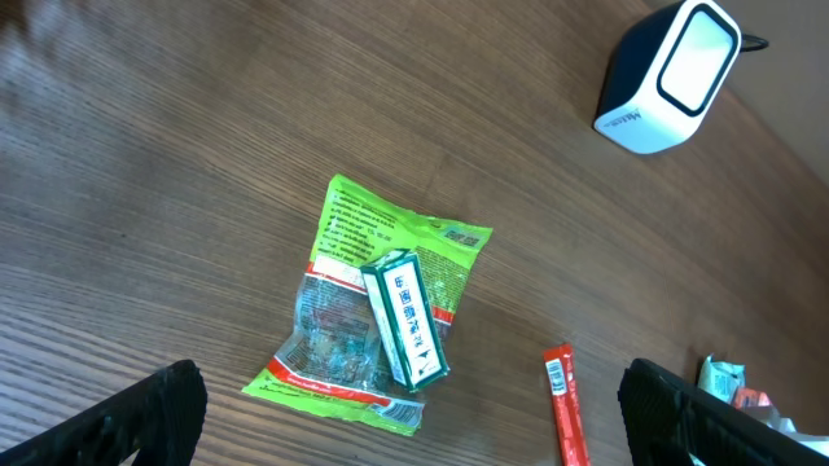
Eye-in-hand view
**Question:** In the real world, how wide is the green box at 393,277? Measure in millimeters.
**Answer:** 37

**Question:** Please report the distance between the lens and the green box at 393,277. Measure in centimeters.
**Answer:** 28.4

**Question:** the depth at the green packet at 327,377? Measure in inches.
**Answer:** 11.1

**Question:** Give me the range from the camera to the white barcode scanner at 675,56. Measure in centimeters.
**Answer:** 37.2

